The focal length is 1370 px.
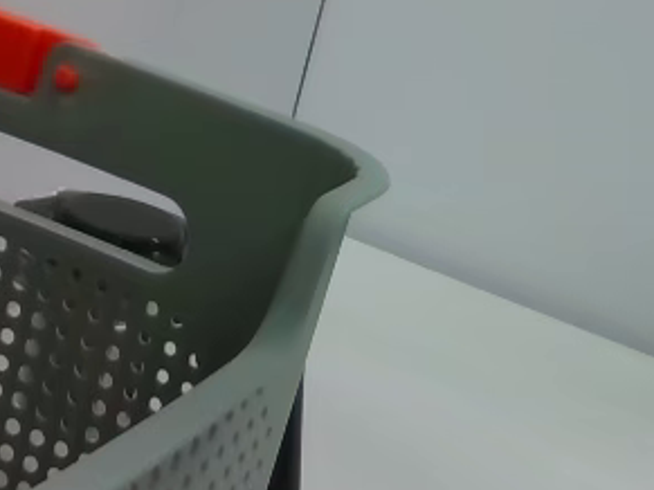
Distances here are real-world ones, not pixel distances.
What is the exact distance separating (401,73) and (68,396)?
1.738 ft

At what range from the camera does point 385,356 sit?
0.78 m

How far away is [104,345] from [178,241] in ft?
0.20

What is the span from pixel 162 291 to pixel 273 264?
0.04 m

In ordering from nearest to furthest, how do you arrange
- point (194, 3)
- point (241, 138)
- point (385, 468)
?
point (241, 138) → point (385, 468) → point (194, 3)

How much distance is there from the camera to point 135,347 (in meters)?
0.45

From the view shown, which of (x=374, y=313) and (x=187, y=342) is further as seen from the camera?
(x=374, y=313)

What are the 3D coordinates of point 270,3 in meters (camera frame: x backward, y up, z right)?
(-0.892, 0.158, -0.036)

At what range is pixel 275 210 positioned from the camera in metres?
0.43

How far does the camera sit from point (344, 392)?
0.72 metres

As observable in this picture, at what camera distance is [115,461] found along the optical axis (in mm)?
272

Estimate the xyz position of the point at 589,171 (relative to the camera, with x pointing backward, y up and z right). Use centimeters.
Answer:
(-91.1, 4.9, 17.7)

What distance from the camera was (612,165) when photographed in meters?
0.90

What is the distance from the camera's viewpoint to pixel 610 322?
0.92 m

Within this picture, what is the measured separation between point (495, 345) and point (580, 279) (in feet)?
0.39

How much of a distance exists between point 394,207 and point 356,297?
0.440 ft

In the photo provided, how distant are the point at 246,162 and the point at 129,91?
1.85 inches

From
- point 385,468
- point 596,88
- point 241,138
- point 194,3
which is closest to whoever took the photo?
point 241,138

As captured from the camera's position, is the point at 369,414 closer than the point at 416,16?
Yes

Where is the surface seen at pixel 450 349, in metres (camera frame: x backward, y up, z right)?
(-0.811, -0.062, 0.073)

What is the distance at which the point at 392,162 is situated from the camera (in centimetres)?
96.5

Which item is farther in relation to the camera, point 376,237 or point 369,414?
point 376,237

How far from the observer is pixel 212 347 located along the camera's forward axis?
44.2 centimetres
